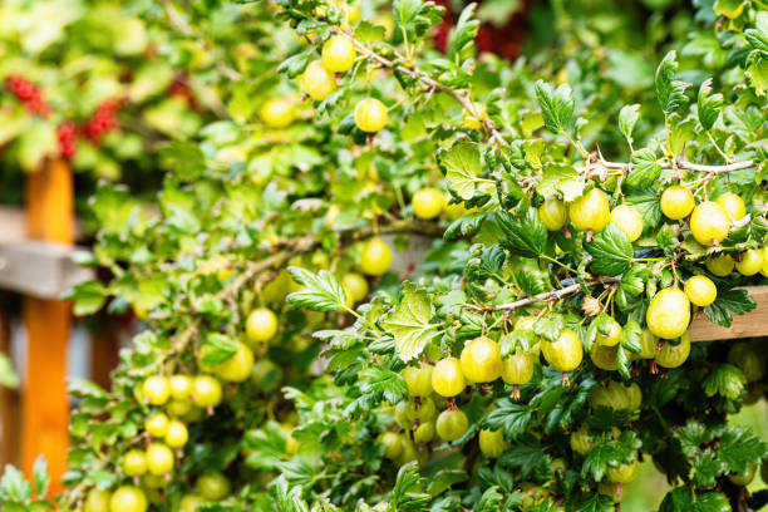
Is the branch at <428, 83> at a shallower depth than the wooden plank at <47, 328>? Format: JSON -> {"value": true}
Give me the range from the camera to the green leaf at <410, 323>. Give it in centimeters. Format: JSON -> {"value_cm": 54.1}
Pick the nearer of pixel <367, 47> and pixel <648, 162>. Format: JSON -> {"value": "pixel <648, 162>"}
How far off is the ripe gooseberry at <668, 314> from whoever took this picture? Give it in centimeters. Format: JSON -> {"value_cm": 50.9}
